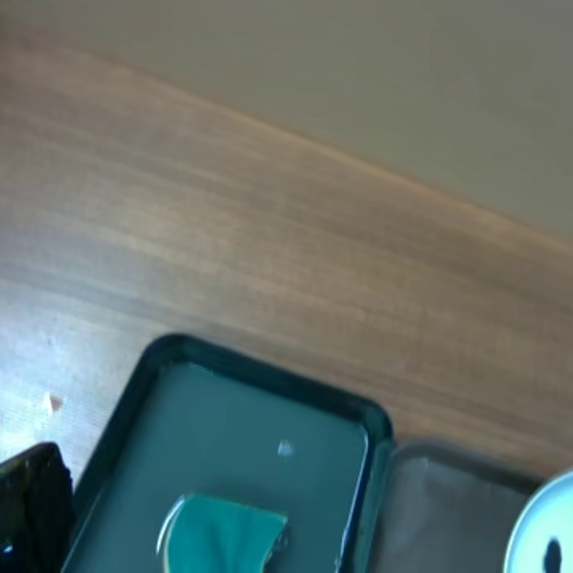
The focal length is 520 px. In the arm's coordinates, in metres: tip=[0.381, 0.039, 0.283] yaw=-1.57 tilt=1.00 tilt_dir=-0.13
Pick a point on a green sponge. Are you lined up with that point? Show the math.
Green sponge: at (220, 535)
Where the gripper would land if lowered straight down: (234, 553)
Error right in the picture ≈ -0.010 m
Error up in the picture ≈ 0.010 m
Picture right, in the arm's axes = (cos(yaw), sin(yaw)) = (cos(-1.57), sin(-1.57)) = (0.001, -1.000)
Picture up, in the arm's axes = (-sin(yaw), cos(yaw)) = (1.000, 0.001)
Move = error right × picture right + error up × picture up = -0.010 × (0.001, -1.000) + 0.010 × (1.000, 0.001) = (0.010, 0.010) m
New position = tip + move = (0.381, 0.039) + (0.010, 0.010) = (0.391, 0.049) m
Distance to move = √(0.010² + 0.010²) = 0.014 m
Lined up (within 0.02 m)? 0.014 < 0.02, so yes
